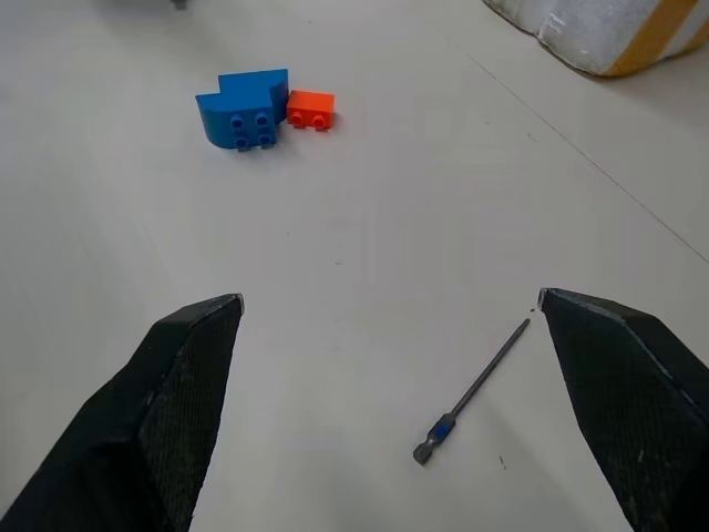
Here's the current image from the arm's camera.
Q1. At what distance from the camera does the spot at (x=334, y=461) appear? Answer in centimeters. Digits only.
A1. 19.0

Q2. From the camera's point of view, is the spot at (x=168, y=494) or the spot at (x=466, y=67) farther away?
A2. spot at (x=466, y=67)

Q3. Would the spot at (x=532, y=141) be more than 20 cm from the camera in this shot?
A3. yep

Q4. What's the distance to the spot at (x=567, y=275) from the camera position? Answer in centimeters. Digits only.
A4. 25.4

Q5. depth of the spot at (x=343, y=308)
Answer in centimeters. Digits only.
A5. 23.0

